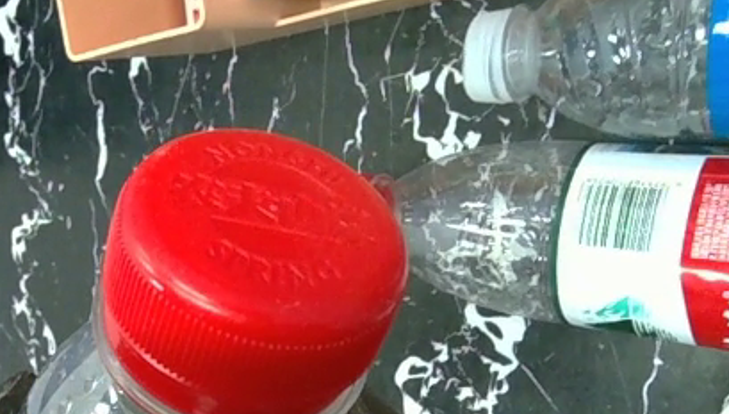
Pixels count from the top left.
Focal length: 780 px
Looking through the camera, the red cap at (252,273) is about 3.5 inches away.
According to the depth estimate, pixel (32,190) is 20.1 inches from the camera.
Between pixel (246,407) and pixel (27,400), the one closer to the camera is pixel (246,407).
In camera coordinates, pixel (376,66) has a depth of 14.0 inches.
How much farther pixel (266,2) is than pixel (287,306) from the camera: 8.9 inches.
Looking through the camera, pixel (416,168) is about 13.7 inches away.
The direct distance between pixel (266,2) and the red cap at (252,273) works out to 9.6 inches.
